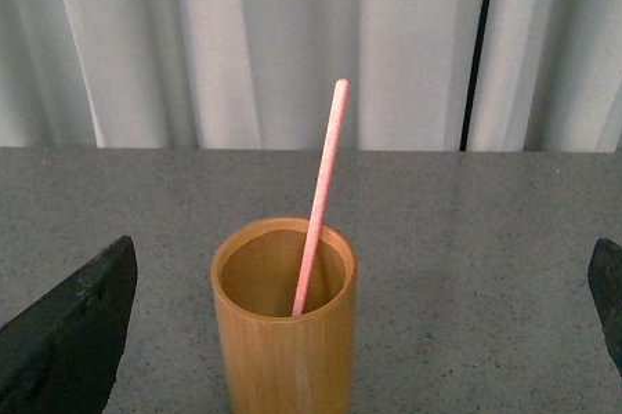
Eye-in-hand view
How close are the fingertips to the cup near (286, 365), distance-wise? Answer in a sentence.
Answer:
From the fingertips, the distance to the cup near (286, 365) comes to 8.4 inches.
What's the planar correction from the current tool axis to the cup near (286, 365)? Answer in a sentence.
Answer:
To center the cup near (286, 365) on the tool axis, the gripper moves 0.8 inches to the left and 7.1 inches down.
